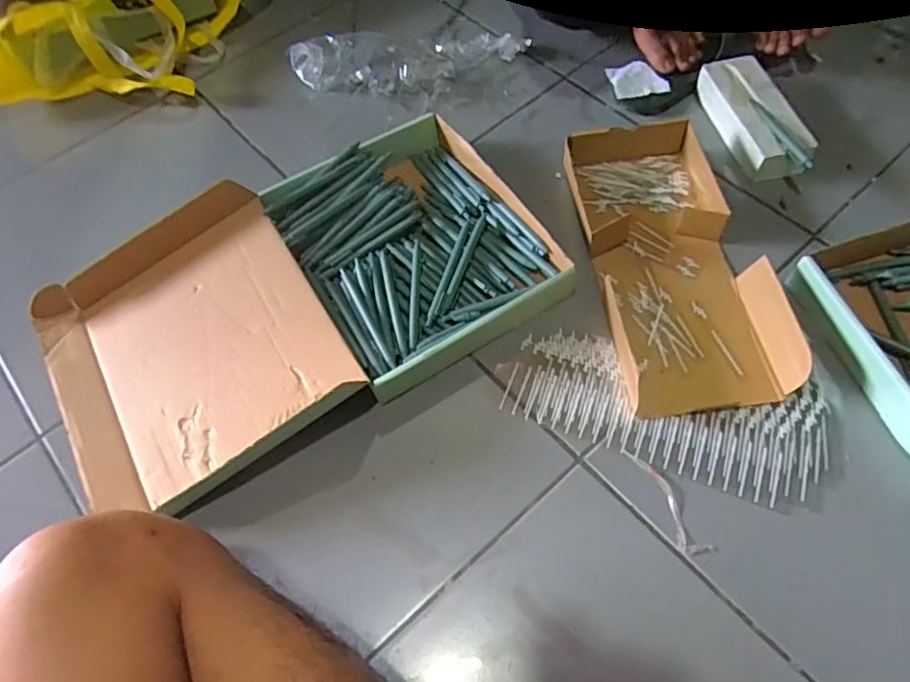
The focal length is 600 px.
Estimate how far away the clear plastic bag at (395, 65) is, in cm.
86.3
